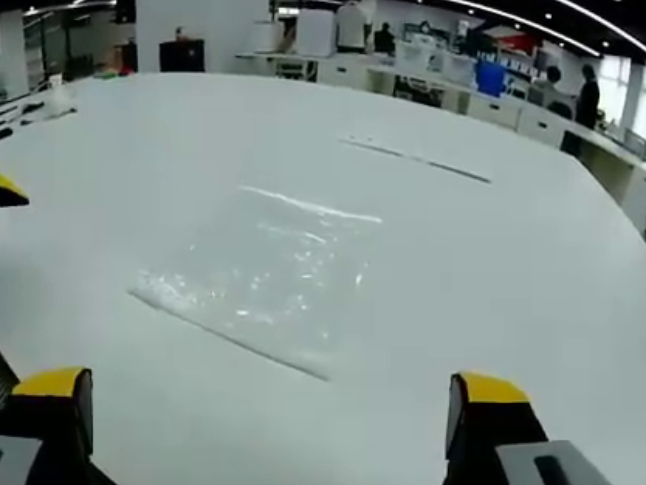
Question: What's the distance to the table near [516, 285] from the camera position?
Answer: 11.9 inches

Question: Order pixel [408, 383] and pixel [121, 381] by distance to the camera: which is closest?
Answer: pixel [121, 381]

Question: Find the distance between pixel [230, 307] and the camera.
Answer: 9.4 inches

